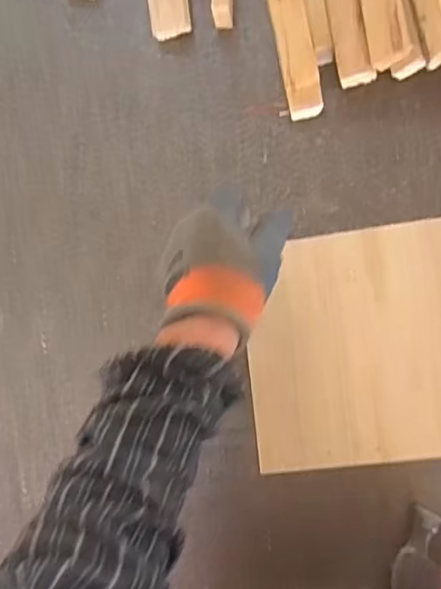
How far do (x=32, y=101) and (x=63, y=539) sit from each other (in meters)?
0.506

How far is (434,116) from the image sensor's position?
599 millimetres

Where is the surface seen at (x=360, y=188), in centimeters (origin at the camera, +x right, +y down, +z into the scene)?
(14.3, -10.6, 59.9)

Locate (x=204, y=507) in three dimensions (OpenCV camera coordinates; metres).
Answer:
(-0.016, 0.219, 0.572)

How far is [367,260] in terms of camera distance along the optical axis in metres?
0.575

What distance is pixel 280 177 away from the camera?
0.615m

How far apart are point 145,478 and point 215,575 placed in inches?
10.90

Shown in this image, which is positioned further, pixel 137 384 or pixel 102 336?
pixel 102 336

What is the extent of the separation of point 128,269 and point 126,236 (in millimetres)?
35

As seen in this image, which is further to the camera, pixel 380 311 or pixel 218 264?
pixel 380 311

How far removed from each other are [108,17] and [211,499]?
533 millimetres

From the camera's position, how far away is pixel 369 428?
1.758ft

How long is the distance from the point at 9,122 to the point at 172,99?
18.5 cm

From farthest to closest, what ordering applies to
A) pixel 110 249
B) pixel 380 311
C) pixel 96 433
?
pixel 110 249 → pixel 380 311 → pixel 96 433

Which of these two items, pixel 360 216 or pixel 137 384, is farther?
pixel 360 216

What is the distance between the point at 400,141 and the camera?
60.2 cm

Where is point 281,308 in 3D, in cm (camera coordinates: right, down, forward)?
(6.1, 1.5, 57.6)

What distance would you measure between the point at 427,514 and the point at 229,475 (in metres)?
0.195

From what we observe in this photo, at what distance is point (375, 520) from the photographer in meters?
0.544

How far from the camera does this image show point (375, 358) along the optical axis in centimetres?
55.0

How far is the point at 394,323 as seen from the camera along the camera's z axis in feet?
1.826

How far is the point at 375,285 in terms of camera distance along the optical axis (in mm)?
569

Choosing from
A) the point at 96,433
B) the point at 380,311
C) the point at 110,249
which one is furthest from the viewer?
the point at 110,249
